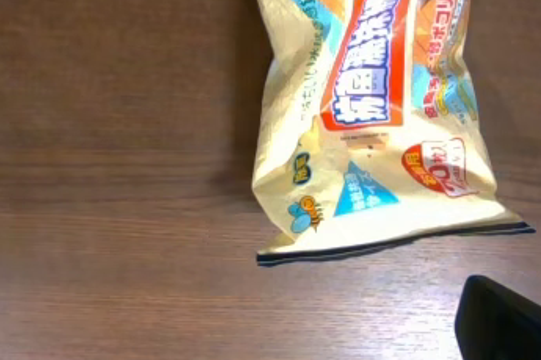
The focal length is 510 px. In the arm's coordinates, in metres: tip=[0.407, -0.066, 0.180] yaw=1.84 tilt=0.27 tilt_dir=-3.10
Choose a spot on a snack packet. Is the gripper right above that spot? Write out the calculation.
Snack packet: at (372, 180)
Where the gripper would land: (190, 123)
Offset right in the picture ≈ 0.090 m
Offset up in the picture ≈ -0.023 m
Picture right, in the arm's axes = (cos(yaw), sin(yaw)) = (cos(1.84), sin(1.84)) = (-0.266, 0.964)
Picture up, in the arm's axes = (-sin(yaw), cos(yaw)) = (-0.964, -0.266)
Move = offset right × picture right + offset up × picture up = 0.090 × (-0.266, 0.964) + (-0.023) × (-0.964, -0.266) = (-0.002, 0.093) m
New position = tip + move = (0.407, -0.066) + (-0.002, 0.093) = (0.405, 0.027) m
Length of the move = √((-0.002)² + 0.093²) = 0.093 m
Lined up (within 0.02 m)? 0.093 ≥ 0.02, so no
